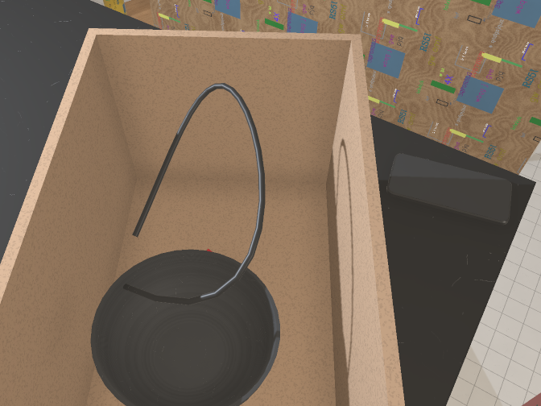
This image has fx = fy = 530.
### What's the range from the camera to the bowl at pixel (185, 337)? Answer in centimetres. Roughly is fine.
48cm

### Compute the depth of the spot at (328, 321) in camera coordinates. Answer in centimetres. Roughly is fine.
56cm

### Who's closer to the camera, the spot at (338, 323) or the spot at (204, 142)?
The spot at (338, 323)

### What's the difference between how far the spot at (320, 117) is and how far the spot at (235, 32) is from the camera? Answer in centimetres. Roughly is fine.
8cm

